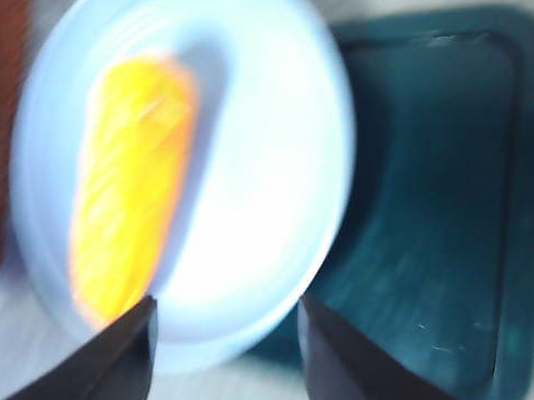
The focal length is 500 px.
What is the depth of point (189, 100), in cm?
22.7
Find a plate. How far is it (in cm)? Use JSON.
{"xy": [258, 217], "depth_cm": 23.6}
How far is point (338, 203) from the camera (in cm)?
19.3
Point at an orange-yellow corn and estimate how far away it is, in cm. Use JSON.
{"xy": [143, 108], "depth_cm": 21.9}
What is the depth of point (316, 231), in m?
0.207
